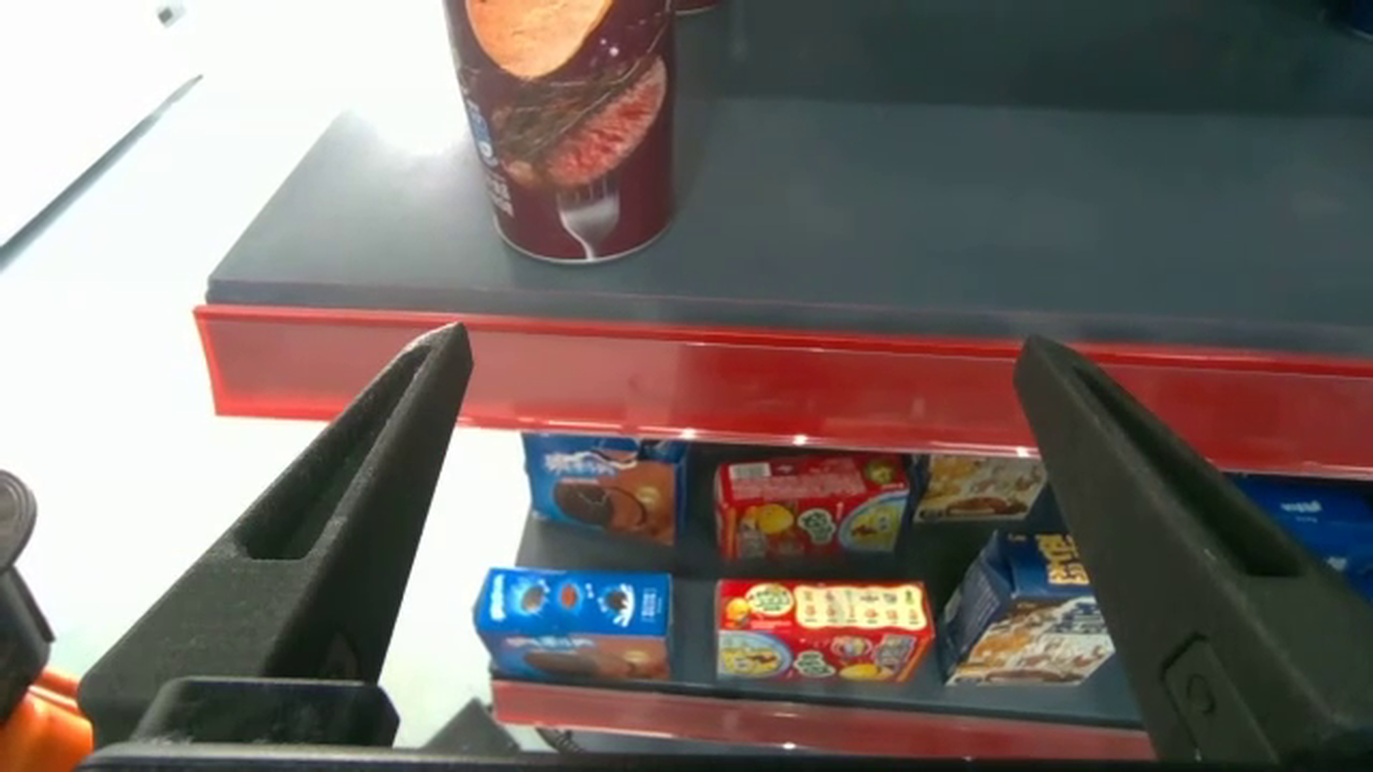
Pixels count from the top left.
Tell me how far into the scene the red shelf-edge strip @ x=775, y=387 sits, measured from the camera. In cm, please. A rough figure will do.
23 cm.
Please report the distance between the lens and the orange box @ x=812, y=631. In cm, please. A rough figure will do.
47 cm.
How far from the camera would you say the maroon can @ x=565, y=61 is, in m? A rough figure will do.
0.19 m.
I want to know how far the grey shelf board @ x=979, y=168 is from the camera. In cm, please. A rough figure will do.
27 cm.
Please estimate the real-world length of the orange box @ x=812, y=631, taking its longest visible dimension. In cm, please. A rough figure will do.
15 cm.
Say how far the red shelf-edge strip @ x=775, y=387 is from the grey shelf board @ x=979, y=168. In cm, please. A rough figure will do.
13 cm.
